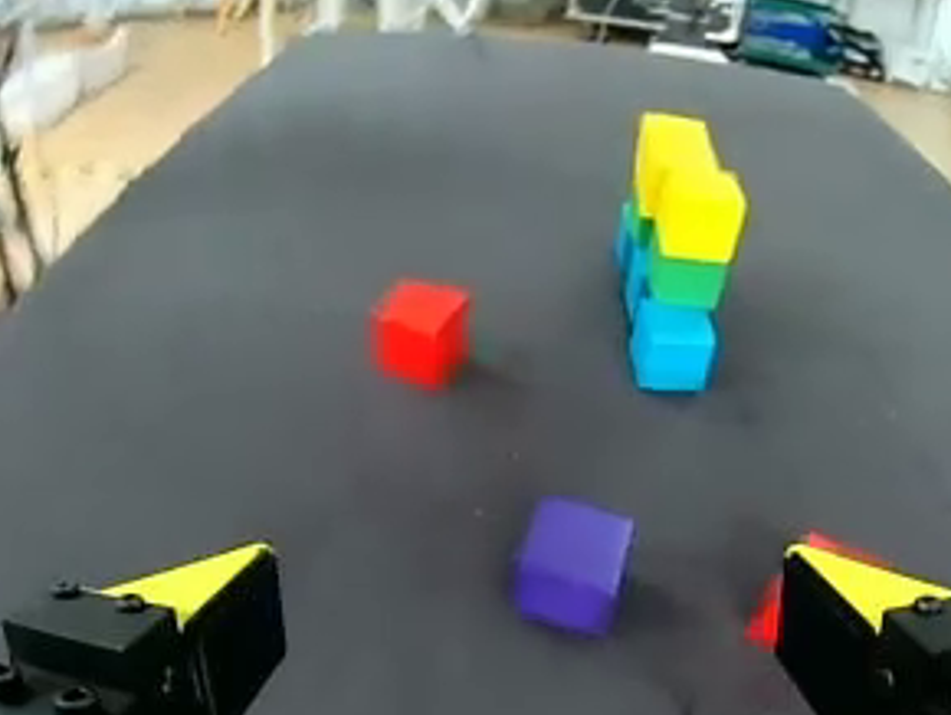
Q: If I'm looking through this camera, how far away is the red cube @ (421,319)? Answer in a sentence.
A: The camera sees the red cube @ (421,319) at a depth of 28.0 centimeters.
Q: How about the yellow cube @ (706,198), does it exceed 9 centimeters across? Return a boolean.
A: False
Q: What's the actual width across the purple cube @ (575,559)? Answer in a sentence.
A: To grasp the purple cube @ (575,559), the gripper must open about 3.0 centimeters.
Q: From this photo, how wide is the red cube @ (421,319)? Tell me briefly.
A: The true width of the red cube @ (421,319) is 3.9 centimeters.
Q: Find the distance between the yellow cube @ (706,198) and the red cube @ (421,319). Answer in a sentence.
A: The actual distance between the yellow cube @ (706,198) and the red cube @ (421,319) is close to 12.6 centimeters.
